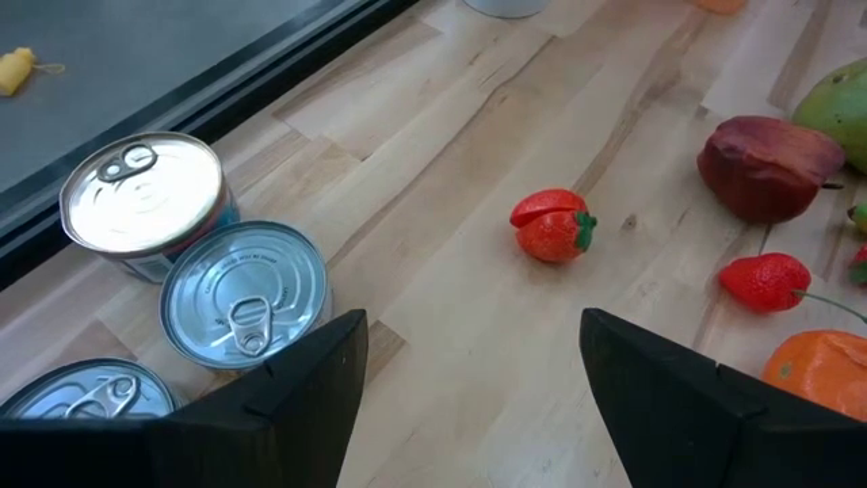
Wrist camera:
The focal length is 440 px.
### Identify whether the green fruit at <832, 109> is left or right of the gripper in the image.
Right.

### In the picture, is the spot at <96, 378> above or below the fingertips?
Below.

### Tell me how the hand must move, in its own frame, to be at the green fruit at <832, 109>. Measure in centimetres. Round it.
Right: 28 cm, up: 4 cm, forward: 24 cm.

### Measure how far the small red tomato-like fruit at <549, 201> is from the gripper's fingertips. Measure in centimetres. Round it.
Around 17 cm.

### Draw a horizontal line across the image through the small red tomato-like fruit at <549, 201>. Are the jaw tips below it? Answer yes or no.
Yes.

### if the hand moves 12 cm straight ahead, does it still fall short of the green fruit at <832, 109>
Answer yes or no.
Yes.

